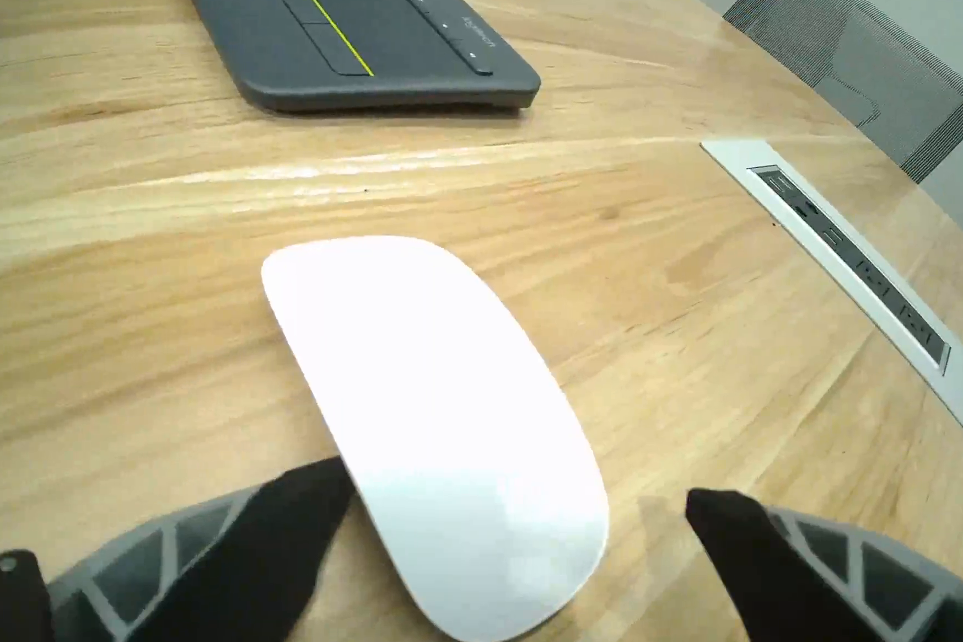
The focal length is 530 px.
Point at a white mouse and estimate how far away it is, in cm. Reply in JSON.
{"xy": [457, 433], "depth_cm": 11.7}
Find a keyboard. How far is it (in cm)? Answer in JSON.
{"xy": [319, 11], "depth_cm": 21.2}
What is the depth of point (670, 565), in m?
0.140
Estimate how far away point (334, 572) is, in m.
0.103
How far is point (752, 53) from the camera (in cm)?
71.9
